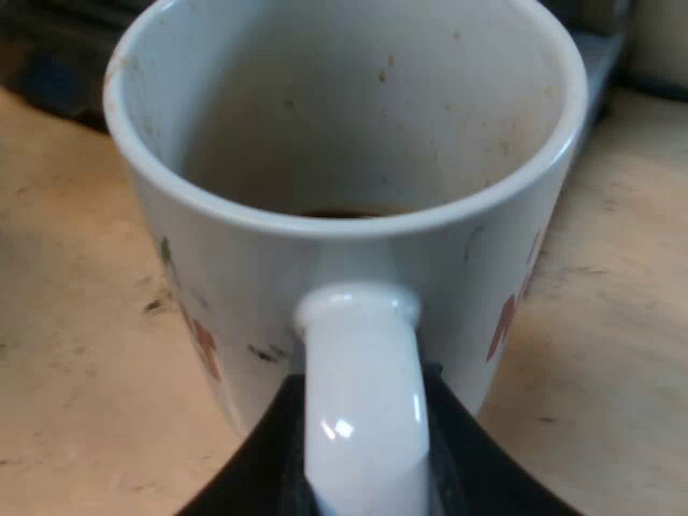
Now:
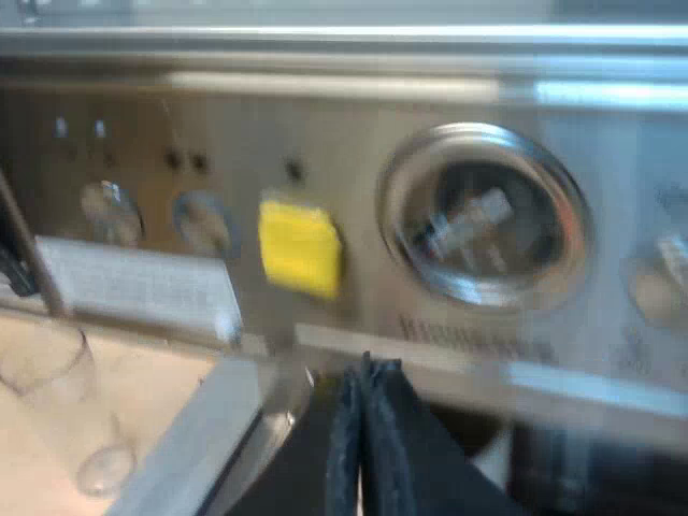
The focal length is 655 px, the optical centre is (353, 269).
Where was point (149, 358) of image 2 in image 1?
out of view
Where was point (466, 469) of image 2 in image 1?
on the gripper
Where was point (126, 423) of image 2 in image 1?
out of view
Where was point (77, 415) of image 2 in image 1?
out of view
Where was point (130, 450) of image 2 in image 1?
out of view
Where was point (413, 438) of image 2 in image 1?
on the gripper
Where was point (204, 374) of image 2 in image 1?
out of view
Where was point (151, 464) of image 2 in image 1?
out of view
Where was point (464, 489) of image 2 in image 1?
on the gripper
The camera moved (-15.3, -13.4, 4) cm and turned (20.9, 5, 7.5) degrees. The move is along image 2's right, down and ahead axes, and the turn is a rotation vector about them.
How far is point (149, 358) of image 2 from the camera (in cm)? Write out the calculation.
In image 1: out of view, so can't triangulate
Depth ≈ 54.8 cm
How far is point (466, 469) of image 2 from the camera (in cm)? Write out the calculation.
In image 1: it moves with the camera, so can't triangulate
Depth ≈ 8.2 cm
